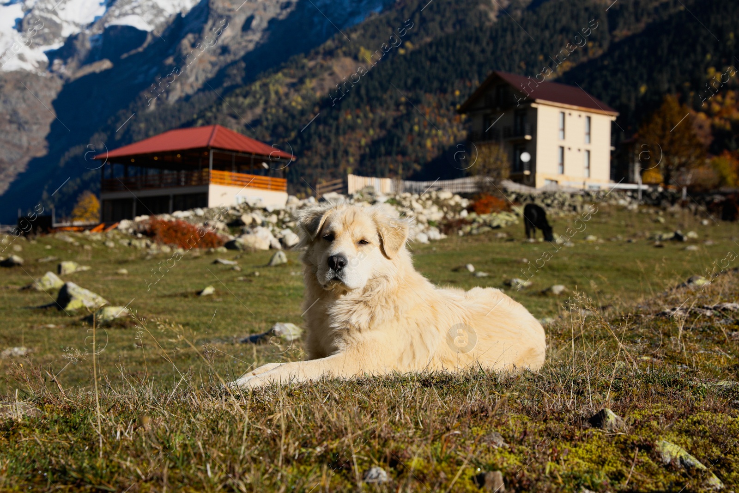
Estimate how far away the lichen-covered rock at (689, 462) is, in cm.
280.1
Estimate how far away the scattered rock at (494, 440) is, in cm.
288.9
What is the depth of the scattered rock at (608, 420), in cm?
314.5
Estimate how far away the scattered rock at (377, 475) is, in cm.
246.9
